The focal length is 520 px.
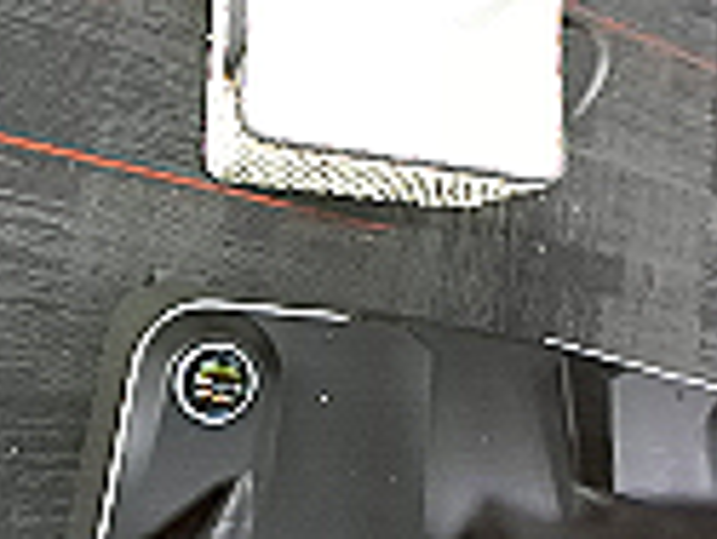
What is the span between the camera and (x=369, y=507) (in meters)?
0.388

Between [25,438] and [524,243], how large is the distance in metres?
0.718

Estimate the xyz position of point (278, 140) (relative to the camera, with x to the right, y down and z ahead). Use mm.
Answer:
(-77, -123, 488)

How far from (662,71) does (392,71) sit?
2.243 ft

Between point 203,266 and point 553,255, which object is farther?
point 553,255

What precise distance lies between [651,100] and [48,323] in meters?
1.015

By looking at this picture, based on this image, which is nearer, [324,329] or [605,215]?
[324,329]

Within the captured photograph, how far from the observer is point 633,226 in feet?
3.006

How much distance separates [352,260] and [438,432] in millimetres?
295

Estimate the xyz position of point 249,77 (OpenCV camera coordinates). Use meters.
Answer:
(-0.102, -0.179, 0.477)

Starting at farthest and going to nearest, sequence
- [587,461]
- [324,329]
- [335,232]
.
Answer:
[335,232]
[587,461]
[324,329]

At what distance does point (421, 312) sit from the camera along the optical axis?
2.418ft

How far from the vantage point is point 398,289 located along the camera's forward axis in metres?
0.724

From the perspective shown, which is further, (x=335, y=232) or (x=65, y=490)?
(x=335, y=232)

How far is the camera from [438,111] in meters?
0.559

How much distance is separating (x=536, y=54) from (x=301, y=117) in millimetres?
308

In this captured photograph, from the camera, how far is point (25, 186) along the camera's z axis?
1.763 ft

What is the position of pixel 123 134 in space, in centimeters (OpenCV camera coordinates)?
(-27.5, -15.8, 58.4)

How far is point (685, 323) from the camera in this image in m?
0.947

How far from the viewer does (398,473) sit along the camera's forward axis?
40.1cm

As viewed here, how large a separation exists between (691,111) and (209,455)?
41.34 inches

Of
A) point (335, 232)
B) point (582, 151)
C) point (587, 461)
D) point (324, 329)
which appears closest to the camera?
point (324, 329)

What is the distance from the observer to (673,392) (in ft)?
1.725
